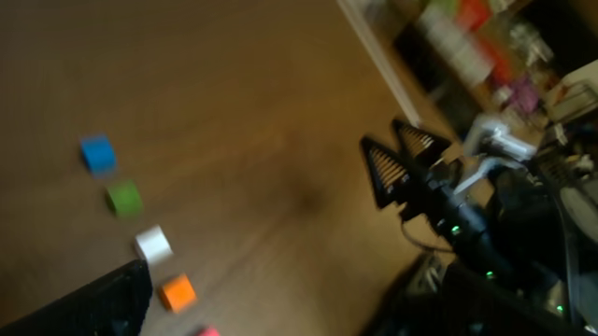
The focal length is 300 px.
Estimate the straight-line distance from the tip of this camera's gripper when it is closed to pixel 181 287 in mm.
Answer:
279

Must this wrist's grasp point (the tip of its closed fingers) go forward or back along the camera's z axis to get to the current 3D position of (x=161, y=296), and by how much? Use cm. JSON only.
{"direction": "forward", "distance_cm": 22.4}

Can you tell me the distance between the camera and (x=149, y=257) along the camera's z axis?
32.5 centimetres

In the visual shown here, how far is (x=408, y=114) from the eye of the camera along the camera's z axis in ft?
2.572

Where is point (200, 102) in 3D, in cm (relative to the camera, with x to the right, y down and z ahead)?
(-14.1, -10.2, 46.4)

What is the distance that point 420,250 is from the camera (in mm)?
570

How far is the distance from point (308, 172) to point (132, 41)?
0.336 metres

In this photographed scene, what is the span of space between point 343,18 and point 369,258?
651 mm

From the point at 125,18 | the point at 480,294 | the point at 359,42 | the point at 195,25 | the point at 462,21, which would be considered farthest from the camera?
the point at 462,21

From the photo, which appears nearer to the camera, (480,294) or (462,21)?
(480,294)

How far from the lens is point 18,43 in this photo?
36.4cm

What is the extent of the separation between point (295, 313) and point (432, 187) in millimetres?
232

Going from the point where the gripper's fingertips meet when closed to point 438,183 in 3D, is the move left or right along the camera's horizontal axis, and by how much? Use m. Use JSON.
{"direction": "right", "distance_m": 0.148}

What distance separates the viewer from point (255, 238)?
406mm

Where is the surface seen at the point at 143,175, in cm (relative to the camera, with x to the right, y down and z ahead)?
(-18.3, 0.9, 37.1)

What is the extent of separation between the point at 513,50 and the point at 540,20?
56.9 cm

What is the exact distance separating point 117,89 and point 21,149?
0.132 m

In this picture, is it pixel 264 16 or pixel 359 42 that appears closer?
pixel 264 16

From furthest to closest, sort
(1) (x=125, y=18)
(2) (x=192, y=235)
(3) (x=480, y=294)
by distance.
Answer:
1. (1) (x=125, y=18)
2. (2) (x=192, y=235)
3. (3) (x=480, y=294)

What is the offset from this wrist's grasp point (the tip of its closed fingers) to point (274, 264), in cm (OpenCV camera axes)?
(-2.4, 9.2, 30.6)

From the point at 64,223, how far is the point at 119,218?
0.049 meters

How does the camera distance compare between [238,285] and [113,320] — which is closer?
[113,320]

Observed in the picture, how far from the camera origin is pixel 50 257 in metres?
0.291

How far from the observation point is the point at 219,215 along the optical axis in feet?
1.293

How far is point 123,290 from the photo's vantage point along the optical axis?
0.275 feet

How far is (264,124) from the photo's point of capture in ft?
1.677

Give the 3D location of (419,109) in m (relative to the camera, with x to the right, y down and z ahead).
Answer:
(0.348, -0.162, 0.828)
